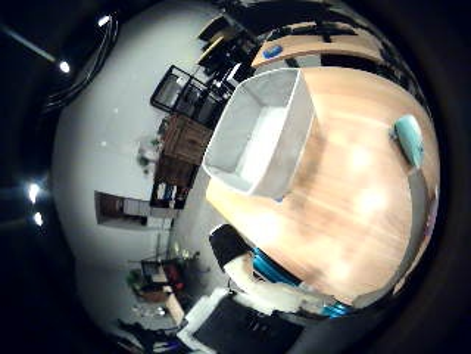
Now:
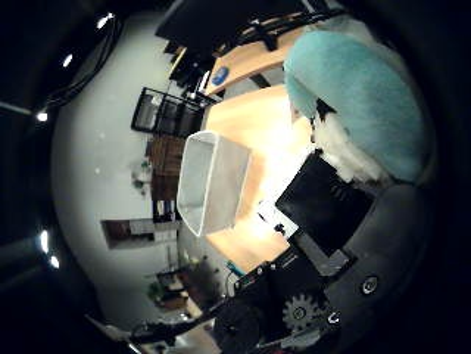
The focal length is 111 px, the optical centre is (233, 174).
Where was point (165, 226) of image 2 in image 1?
[161, 212]
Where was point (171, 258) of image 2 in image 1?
[160, 248]
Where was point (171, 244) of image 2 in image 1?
[163, 232]
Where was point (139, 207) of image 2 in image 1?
[138, 186]
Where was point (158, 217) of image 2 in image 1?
[156, 201]
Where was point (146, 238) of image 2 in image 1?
[138, 220]
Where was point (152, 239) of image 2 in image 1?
[144, 223]
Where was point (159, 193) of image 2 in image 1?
[163, 176]
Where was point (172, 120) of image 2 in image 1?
[193, 104]
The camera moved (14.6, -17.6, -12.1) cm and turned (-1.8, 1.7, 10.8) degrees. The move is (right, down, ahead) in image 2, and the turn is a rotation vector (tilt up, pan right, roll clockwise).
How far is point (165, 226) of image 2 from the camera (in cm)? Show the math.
In image 1: (161, 212)
Lens distortion: too large to triangulate
Depth by eye ≈ 248.7 cm
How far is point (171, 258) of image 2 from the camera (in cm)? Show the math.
In image 1: (160, 248)
Lens distortion: too large to triangulate
Depth by eye ≈ 274.6 cm
